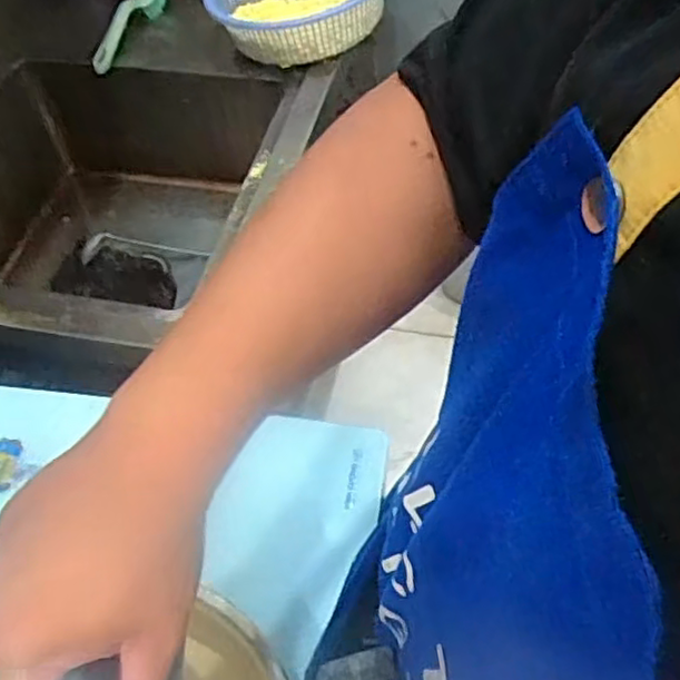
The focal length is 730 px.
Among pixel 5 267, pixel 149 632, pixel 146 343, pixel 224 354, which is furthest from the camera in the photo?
pixel 5 267

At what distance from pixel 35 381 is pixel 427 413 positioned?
496 mm

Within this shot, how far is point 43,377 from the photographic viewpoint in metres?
0.893

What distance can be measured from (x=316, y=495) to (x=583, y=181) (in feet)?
1.609

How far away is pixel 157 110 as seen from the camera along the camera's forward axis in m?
1.257

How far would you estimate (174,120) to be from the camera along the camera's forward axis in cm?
123.6

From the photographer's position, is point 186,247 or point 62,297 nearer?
point 62,297

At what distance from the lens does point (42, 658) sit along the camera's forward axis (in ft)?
0.971

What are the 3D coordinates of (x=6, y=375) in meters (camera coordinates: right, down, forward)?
(-0.408, 0.044, 0.896)

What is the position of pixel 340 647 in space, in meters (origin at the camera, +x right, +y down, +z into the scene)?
(0.000, 0.183, 0.434)

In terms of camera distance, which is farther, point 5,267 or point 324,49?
point 5,267

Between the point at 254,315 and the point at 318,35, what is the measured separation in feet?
2.945

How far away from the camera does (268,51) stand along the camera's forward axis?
3.737 feet

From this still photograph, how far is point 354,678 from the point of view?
0.420 meters

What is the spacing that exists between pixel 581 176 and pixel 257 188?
0.858 metres

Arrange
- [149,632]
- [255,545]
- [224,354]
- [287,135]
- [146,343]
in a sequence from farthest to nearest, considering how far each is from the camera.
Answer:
[287,135] → [146,343] → [255,545] → [224,354] → [149,632]

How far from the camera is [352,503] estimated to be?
63.9 cm

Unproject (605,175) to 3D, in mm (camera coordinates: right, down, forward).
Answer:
(70, -43, 196)

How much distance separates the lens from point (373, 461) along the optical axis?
0.660 meters

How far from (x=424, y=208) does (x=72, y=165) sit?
1.167 meters

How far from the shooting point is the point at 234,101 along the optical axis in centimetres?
116.4

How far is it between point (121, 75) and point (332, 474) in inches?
34.91

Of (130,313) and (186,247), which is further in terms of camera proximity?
(186,247)
